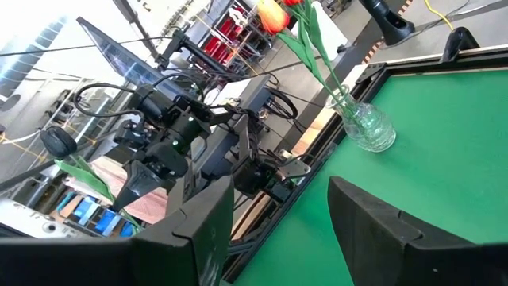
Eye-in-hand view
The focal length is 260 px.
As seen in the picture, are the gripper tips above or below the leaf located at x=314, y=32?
Below
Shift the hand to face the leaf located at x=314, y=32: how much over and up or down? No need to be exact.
Right 70 millimetres; up 78 millimetres
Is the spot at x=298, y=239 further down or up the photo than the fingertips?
Down
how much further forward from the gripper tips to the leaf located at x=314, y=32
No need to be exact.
302 millimetres
